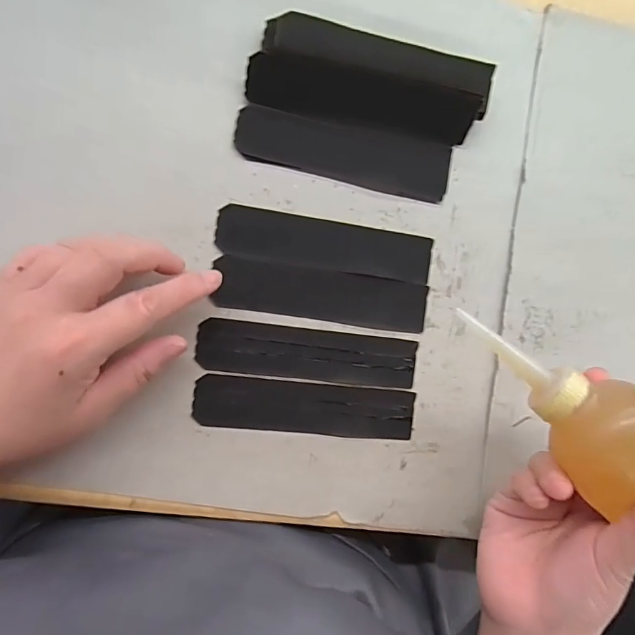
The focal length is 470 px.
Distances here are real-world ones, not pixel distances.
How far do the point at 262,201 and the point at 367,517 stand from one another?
21.1 centimetres

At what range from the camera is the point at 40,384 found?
0.219 meters

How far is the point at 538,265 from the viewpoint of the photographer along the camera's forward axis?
1.066ft

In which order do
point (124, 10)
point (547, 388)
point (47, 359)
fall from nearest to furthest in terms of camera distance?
point (47, 359) → point (547, 388) → point (124, 10)

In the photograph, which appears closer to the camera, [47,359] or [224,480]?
[47,359]

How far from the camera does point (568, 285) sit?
0.331 m

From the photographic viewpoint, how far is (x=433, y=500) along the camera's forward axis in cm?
30.8

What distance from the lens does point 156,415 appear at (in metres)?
0.277

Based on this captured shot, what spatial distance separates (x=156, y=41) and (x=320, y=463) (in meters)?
0.282

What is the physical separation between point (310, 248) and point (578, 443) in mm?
186

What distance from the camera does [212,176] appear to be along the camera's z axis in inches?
11.45

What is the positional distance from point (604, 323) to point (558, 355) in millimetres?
44

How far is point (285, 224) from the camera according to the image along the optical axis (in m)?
0.298

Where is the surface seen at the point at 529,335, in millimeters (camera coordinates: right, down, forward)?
(147, 12, 323)

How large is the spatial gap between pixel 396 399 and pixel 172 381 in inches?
5.60

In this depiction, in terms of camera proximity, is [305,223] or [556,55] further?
[556,55]

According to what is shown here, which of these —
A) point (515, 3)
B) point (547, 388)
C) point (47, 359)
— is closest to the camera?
point (47, 359)

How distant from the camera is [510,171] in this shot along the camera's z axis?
0.323 m

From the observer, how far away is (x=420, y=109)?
0.303 metres

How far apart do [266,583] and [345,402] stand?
0.117 m

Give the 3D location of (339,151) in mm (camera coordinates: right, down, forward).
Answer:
(14, -107, 302)

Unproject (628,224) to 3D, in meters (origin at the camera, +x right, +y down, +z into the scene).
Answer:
(0.227, -0.067, 0.340)

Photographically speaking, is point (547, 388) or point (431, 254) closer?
point (547, 388)
